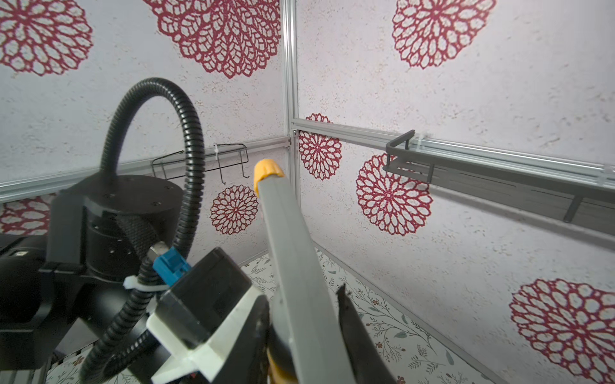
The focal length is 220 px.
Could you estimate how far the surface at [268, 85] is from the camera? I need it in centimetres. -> Depth: 68.9 cm.
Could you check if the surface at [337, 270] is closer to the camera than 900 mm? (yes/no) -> yes
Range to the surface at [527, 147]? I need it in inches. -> It's 13.5 in away.
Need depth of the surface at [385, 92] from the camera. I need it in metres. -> Somewhere near 0.498 m.
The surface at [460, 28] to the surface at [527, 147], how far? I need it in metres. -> Best guess: 0.218 m.
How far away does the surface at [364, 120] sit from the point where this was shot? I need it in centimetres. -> Somewhere near 55.8 cm.
